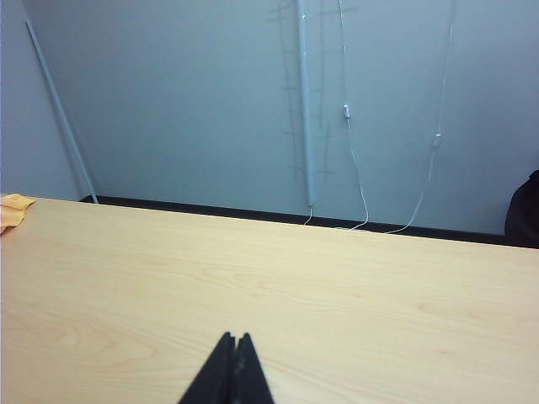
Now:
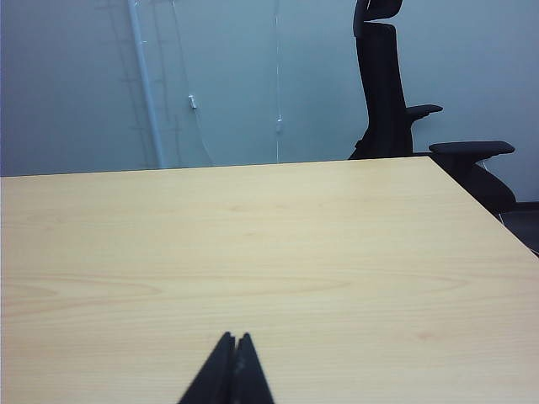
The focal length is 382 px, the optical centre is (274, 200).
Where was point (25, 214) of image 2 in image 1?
[229, 268]
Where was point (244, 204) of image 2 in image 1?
[427, 297]
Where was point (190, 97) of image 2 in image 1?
[345, 106]
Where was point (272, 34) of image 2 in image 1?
[444, 43]
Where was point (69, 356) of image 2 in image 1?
out of view
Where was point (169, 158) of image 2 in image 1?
[317, 164]
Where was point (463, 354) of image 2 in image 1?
out of view
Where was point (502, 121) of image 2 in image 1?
out of view
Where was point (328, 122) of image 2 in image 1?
[495, 139]
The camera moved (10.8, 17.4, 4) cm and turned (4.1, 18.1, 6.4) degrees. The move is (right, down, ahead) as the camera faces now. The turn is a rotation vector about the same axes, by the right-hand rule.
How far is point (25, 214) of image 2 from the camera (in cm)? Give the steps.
In image 1: (229, 268)
Lens distortion: small
Corrected for the turn = (229, 268) rotated by (-4.1, -18.1, -6.4) degrees = (106, 317)
Parallax in y = 317 − 214 = 103 px
Pixels from centre = 317 − 200 = 117 px
Depth = (focal length × move down − pixels from centre × move ahead) ÷ parallax = (382 × 17.4 − 117 × 4) ÷ 103 = (6646.8 − 468) ÷ 103 = 6178.8 ÷ 103 = 60.0 cm
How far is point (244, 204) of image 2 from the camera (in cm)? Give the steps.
In image 1: (427, 297)
Lens distortion: small
Corrected for the turn = (427, 297) rotated by (-4.1, -18.1, -6.4) degrees = (311, 308)
Parallax in y = 308 − 204 = 104 px
Pixels from centre = 308 − 200 = 108 px
Depth = (focal length × move down − pixels from centre × move ahead) ÷ parallax = (382 × 17.4 − 108 × 4) ÷ 104 = (6646.8 − 432) ÷ 104 = 6214.8 ÷ 104 = 59.8 cm
